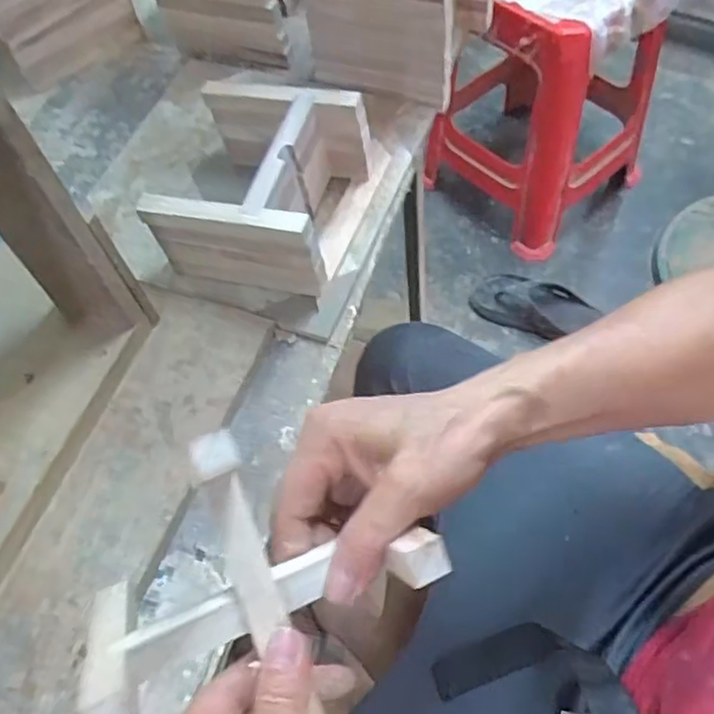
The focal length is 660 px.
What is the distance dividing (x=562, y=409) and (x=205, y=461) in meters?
0.196

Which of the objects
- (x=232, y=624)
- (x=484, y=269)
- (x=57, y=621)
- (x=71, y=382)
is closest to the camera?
(x=232, y=624)

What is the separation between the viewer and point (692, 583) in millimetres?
453

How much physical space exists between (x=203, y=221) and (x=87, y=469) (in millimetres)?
214

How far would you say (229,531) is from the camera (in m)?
0.318

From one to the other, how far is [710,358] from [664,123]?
1.314 meters

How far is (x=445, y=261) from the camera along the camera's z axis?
1.356 meters

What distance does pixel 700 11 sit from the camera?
1470 mm

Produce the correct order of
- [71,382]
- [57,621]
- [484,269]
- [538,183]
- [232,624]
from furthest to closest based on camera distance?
[484,269] → [538,183] → [71,382] → [57,621] → [232,624]

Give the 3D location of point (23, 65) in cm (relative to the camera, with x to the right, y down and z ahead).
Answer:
(-36.2, -31.6, 72.1)

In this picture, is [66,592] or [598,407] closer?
[598,407]

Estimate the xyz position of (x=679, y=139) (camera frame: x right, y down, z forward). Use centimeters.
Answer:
(71.5, -48.3, 147.2)

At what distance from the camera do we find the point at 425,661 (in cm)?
49.7

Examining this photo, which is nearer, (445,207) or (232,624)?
(232,624)

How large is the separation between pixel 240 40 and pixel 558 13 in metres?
0.566

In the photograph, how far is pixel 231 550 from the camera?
0.315 metres

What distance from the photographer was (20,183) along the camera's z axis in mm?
417

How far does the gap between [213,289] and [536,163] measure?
79.2 cm

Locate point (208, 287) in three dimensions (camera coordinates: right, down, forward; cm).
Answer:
(-13.3, -6.2, 59.7)

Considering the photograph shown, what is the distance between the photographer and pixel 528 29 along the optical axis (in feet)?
3.479

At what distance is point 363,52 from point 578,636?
567 millimetres

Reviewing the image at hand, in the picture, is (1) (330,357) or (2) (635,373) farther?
(1) (330,357)

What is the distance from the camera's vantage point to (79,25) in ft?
2.371
